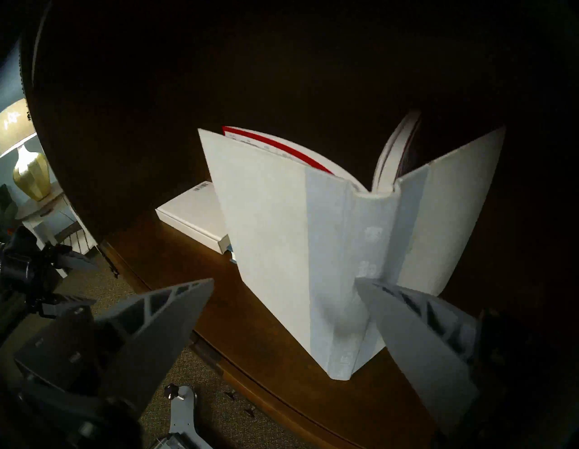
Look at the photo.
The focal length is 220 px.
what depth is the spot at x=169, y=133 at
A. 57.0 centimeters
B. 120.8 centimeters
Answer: A
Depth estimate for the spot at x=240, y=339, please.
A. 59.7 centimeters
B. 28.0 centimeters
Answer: B
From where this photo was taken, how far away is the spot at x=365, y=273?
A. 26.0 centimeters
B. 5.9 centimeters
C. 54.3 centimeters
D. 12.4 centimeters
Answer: D
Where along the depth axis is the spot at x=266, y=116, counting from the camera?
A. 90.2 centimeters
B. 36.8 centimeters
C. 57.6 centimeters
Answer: B
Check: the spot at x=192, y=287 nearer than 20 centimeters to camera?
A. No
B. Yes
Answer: B
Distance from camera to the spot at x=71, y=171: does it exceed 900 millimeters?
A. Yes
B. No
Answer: B
